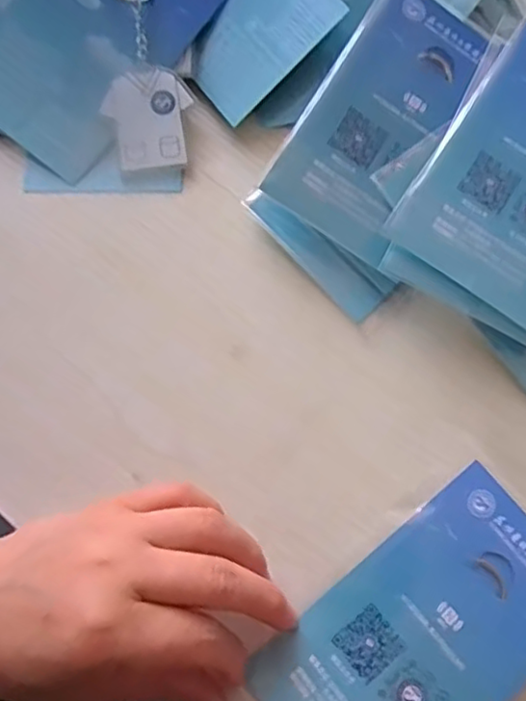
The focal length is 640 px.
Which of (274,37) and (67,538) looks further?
(274,37)

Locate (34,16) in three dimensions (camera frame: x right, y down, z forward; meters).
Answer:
(-0.116, -0.170, 0.344)

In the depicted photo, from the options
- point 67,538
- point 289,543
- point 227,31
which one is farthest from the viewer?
point 227,31

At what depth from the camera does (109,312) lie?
1.056 feet

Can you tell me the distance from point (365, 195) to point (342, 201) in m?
0.012

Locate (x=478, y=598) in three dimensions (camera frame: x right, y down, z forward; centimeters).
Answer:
(9.1, 10.5, 26.1)

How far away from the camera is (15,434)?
30.3 centimetres

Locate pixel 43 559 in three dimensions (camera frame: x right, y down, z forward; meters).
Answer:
(-0.081, 0.078, 0.244)

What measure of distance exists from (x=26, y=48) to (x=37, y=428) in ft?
0.639

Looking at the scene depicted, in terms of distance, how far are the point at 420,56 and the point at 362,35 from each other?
0.031m

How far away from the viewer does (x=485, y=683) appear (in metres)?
0.251

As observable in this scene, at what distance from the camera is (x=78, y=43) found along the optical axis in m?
0.344

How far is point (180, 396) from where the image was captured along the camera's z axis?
31.0 centimetres

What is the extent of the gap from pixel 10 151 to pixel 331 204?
173 millimetres

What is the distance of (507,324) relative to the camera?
0.936ft

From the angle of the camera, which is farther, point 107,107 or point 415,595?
point 107,107

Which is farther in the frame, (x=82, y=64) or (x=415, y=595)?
(x=82, y=64)

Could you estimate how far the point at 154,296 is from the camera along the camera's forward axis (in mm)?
325

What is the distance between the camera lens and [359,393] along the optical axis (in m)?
0.303

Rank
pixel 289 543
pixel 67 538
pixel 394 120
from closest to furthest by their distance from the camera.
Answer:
pixel 67 538 < pixel 289 543 < pixel 394 120

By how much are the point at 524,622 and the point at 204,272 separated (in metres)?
0.218

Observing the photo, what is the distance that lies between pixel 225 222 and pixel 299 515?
5.95 inches

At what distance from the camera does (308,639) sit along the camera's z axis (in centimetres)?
26.3
